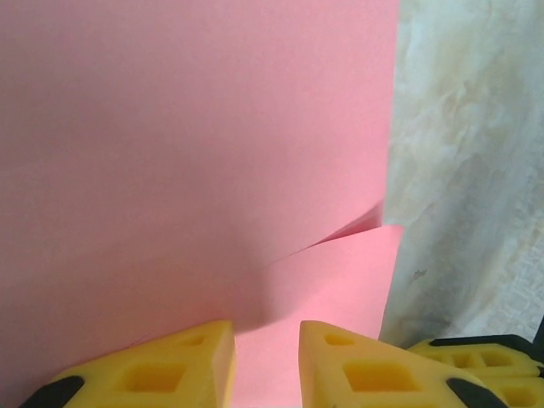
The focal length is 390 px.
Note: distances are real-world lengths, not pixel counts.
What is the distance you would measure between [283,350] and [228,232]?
0.047 m

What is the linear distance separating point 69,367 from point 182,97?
52mm

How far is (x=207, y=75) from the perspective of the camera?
0.221ft

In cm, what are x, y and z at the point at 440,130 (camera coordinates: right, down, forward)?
(5.7, -2.5, 13.3)

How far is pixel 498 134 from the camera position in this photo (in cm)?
16.9

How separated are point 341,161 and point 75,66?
67mm

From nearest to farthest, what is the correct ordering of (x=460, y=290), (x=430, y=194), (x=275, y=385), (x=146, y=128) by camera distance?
(x=146, y=128) < (x=275, y=385) < (x=430, y=194) < (x=460, y=290)

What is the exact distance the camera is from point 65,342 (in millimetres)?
66

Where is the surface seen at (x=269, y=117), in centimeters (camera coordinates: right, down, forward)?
(-0.1, -1.8, 8.0)

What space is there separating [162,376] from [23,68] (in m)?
0.056

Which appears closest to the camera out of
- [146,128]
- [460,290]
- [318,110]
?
[146,128]

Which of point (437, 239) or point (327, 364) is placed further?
point (437, 239)

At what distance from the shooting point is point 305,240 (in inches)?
3.97

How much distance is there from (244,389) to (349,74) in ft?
0.282

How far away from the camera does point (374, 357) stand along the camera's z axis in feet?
0.237

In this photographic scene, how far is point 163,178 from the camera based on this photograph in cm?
6.8

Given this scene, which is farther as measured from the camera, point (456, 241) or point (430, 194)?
point (456, 241)

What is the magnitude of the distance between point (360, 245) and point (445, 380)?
5.9cm

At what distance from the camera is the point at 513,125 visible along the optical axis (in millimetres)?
179

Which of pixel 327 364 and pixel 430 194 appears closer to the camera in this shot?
pixel 327 364

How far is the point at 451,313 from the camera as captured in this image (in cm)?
20.4

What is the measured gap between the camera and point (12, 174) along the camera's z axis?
0.053 metres

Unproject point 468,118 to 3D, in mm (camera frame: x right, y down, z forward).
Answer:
(73, -32, 144)
